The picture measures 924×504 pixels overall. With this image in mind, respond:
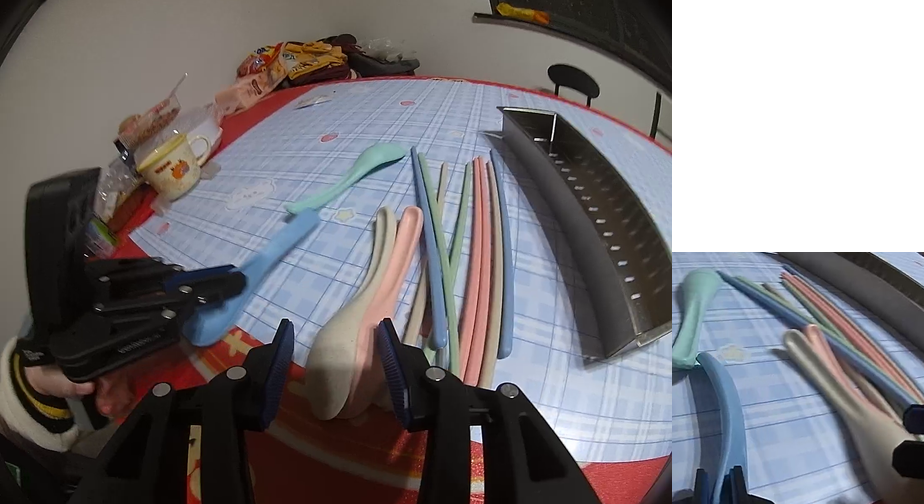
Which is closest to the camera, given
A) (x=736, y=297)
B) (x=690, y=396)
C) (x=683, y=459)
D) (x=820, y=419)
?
(x=683, y=459)

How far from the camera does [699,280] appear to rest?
0.239m

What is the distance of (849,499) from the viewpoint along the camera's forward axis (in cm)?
14.8

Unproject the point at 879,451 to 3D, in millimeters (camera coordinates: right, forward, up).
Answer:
(49, 163, -41)

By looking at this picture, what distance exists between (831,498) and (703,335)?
14.1 cm

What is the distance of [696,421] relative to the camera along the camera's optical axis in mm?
150

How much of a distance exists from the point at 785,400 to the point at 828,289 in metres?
0.195

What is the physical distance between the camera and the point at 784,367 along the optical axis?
0.204 metres

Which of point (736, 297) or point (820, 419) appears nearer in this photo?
point (820, 419)

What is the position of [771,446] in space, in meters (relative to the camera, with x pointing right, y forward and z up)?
(-0.014, 0.155, -0.037)

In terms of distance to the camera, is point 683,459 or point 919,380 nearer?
point 683,459

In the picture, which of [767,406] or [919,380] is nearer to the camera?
[767,406]

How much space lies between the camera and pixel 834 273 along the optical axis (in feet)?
1.085

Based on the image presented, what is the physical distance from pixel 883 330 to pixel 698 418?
0.728 ft

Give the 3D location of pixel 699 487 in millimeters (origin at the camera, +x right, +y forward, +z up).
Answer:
(-35, 98, -40)

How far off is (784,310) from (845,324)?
0.062 meters

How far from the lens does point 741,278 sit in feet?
0.886

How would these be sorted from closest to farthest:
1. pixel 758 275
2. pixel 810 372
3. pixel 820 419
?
pixel 820 419 < pixel 810 372 < pixel 758 275

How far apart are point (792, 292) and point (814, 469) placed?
0.193m

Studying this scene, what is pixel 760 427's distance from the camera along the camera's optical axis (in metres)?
0.162

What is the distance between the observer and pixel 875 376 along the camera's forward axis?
0.213 m

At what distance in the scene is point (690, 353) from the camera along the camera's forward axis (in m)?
0.174

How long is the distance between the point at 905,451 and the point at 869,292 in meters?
0.223
